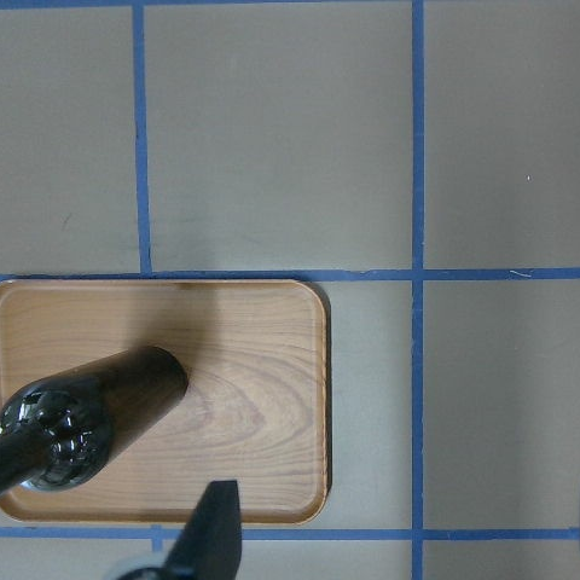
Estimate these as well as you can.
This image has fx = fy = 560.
Left or right: where is the bottle at [82, 416] relative to the jaws?
A: left
B: right
-> A
the tray at [264, 349] less than 900 millimeters from the end effector fingertips
A: Yes
B: No
-> A
In gripper-forward terms, how far away is the bottle at [82, 416] from the tips?
A: 839 millimeters
B: 395 millimeters
C: 186 millimeters
-> C
